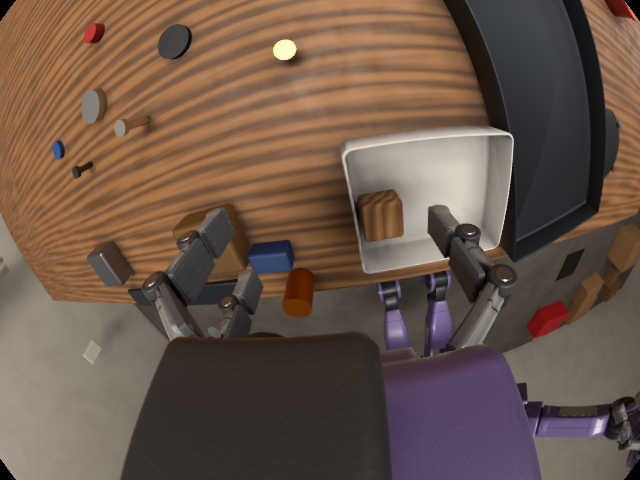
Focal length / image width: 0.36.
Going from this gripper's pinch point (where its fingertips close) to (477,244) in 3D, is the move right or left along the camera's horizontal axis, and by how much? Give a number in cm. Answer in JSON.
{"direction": "right", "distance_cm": 7.5}

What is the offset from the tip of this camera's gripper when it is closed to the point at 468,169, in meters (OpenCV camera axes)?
(0.187, -0.090, 0.101)

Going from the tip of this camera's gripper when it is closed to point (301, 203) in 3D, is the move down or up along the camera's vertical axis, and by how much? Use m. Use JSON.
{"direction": "up", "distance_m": 0.045}

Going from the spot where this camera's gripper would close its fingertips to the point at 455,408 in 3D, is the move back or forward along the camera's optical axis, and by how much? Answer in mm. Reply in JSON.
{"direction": "back", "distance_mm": 126}

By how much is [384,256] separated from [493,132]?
8.28 inches

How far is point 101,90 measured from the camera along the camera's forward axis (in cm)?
18.8

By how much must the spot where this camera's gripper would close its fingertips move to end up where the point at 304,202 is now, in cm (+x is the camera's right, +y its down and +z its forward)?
(-2.9, -4.6, 14.6)

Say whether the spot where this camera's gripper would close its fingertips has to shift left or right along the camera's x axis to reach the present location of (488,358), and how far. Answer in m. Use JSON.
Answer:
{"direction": "right", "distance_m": 0.024}

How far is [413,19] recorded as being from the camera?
6.30 inches

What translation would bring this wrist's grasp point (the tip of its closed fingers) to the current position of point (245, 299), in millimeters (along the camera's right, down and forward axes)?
(-60, 44, -3)

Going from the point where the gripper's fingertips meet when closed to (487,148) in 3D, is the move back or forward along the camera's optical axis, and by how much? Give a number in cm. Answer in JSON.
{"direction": "forward", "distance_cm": 8.0}

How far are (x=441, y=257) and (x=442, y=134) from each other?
0.515 ft

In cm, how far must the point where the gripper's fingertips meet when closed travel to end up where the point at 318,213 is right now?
15.9

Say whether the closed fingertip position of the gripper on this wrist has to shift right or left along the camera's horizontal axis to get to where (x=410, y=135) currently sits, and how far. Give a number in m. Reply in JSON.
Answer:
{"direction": "right", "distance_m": 0.083}

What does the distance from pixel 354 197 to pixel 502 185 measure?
0.195 m

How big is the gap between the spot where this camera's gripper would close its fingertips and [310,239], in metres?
0.181

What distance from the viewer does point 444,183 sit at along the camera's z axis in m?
0.270

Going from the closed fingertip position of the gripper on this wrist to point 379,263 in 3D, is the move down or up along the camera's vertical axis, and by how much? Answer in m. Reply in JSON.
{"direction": "down", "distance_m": 0.034}

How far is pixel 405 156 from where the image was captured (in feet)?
0.836

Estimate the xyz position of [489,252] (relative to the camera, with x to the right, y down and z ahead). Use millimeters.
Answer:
(296, 22, 333)
